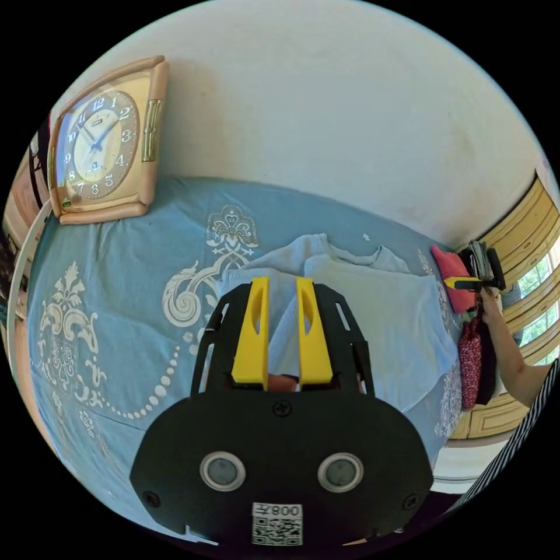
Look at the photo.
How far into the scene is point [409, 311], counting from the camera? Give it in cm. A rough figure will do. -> Estimated at 40 cm.
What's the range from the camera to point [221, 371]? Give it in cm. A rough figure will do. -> Estimated at 6 cm.
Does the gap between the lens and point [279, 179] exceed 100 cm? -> no
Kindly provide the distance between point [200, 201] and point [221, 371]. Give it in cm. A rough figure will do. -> About 41 cm, straight-line.
